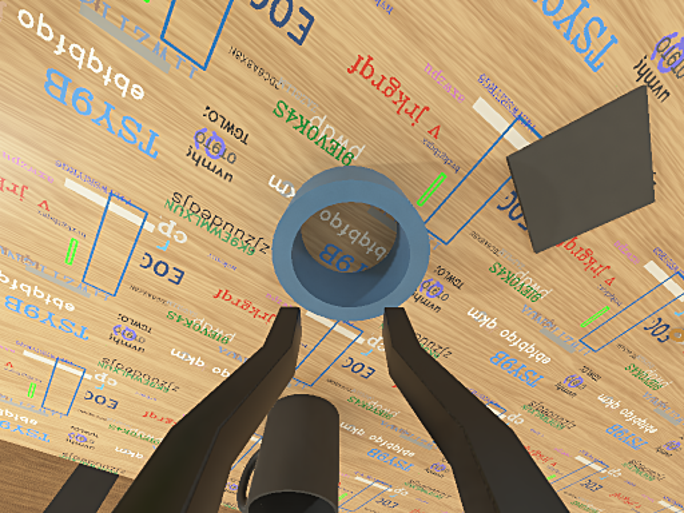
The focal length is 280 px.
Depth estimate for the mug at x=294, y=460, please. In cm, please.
25.2

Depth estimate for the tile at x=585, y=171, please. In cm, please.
19.8

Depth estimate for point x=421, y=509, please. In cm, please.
43.4

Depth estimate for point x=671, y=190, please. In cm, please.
20.7

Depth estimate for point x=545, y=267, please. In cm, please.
23.7

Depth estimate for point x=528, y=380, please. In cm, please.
30.1

